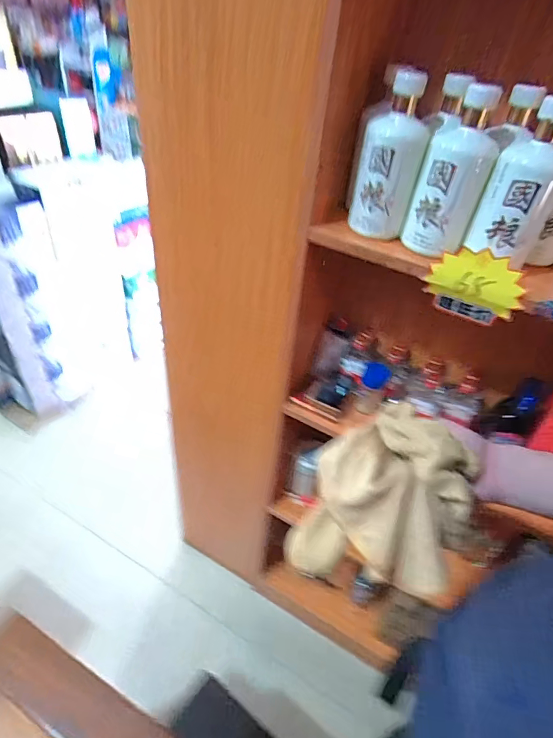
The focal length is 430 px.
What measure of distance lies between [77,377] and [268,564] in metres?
1.26

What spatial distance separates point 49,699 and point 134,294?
1771 mm

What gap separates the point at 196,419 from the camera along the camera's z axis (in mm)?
1301

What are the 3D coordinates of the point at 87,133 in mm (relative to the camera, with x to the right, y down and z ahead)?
(-895, -1115, 2018)

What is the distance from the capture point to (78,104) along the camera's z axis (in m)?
1.92

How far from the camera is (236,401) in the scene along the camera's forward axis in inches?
49.93

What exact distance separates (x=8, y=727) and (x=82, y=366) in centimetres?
167.0

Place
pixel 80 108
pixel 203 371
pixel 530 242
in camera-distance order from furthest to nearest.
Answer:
pixel 80 108 > pixel 203 371 > pixel 530 242

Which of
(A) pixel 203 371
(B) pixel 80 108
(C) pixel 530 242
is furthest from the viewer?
(B) pixel 80 108

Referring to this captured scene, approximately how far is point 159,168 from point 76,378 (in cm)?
152.5

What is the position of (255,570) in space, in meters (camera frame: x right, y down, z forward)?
(-0.070, 0.671, 1.417)

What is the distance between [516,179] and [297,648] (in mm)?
1461

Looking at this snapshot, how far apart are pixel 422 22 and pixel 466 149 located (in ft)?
0.85

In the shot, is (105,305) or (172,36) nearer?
(172,36)

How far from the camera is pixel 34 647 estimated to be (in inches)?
22.80

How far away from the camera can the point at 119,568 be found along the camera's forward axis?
142.2cm

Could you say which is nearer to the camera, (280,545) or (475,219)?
(475,219)

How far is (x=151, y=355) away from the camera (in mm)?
2246

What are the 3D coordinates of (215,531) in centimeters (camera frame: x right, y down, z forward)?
(-20.6, 54.8, 143.8)

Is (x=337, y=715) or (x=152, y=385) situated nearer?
(x=337, y=715)

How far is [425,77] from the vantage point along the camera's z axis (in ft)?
1.80

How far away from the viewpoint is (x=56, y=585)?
131.7cm

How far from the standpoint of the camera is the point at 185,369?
1.19 metres
